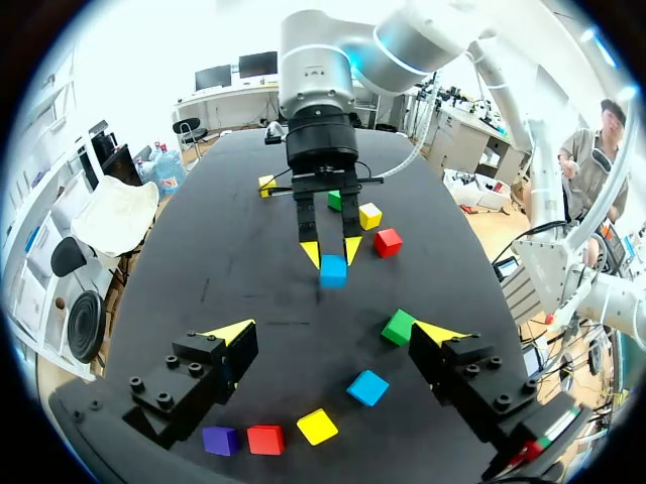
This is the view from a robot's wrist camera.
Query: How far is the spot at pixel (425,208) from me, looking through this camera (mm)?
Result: It's roughly 420 mm from the lens.
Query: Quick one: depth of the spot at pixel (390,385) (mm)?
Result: The camera is 205 mm from the spot at pixel (390,385).
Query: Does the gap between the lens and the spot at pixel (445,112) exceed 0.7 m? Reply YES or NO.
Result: YES
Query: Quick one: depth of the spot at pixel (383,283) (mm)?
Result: Somewhere near 297 mm.
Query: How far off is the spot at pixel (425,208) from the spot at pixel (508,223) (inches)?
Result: My estimate is 84.7 in.
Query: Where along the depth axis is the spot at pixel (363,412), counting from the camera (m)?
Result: That's 0.183 m.
